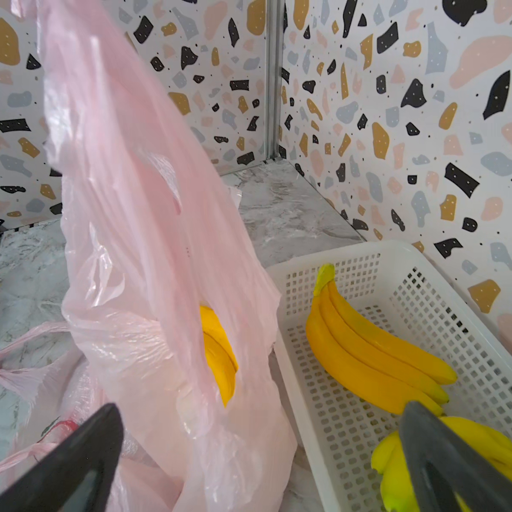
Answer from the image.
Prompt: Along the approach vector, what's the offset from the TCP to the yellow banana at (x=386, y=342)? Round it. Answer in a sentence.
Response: The yellow banana at (x=386, y=342) lies ahead of the gripper tips, along the gripper axis, by 25 centimeters.

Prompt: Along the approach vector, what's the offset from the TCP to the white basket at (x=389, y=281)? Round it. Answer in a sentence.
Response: The white basket at (x=389, y=281) lies ahead of the gripper tips, along the gripper axis, by 35 centimeters.

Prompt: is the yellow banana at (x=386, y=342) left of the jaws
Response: no

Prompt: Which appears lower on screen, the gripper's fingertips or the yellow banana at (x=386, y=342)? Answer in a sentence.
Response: The gripper's fingertips are lower in the image.

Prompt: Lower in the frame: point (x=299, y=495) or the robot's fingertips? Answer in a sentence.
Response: In the frame, point (x=299, y=495) appears lower than the robot's fingertips.

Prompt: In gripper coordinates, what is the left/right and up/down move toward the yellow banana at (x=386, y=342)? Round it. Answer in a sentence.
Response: To line the gripper up with the yellow banana at (x=386, y=342) in its own frame, it should move 17 centimeters right and 20 centimeters down.

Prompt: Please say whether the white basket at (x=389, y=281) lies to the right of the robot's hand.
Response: yes

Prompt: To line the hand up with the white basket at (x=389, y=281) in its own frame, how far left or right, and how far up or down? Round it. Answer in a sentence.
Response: To center the white basket at (x=389, y=281) on the tool axis, the gripper moves 21 centimeters right and 17 centimeters down.

